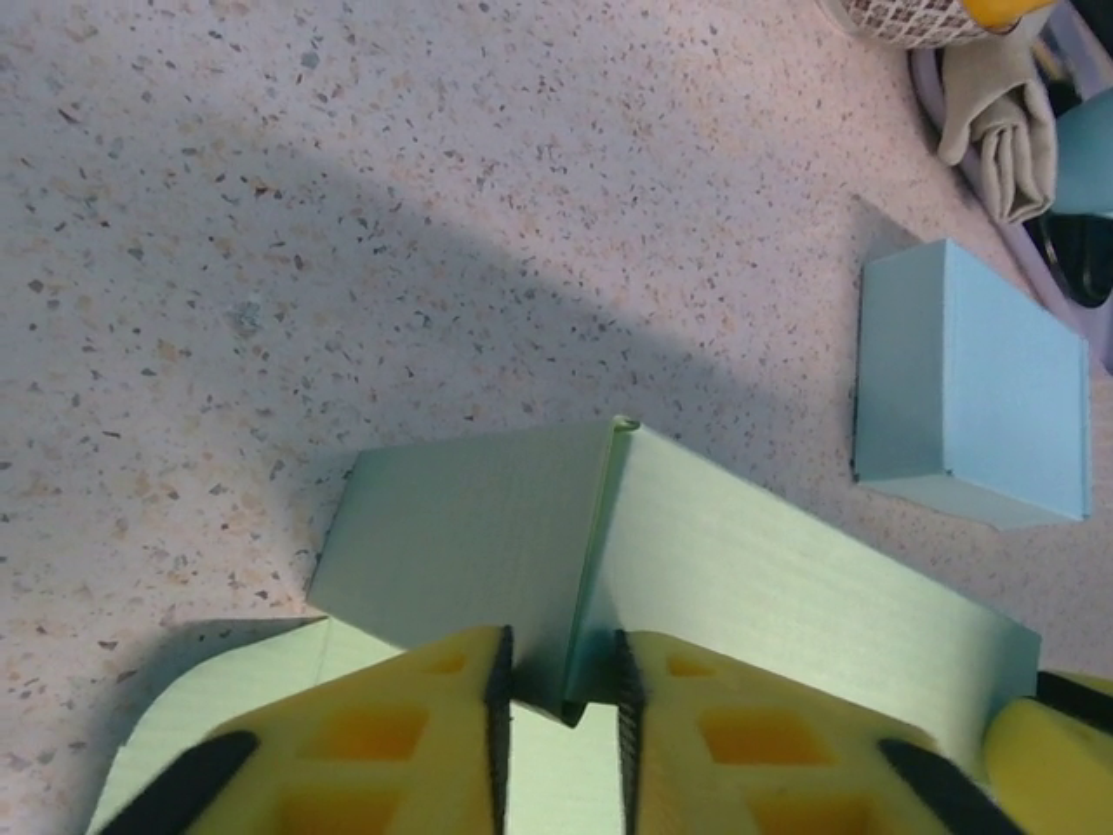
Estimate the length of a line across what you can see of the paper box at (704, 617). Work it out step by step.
Real size ≈ 15.8 cm
Opposite edges: (356, 463), (979, 740)
Apparent size = √((979 - 356)² + (740 - 463)²) = 682 px
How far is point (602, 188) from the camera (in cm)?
23.0
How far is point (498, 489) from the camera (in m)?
0.11
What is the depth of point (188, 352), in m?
0.15
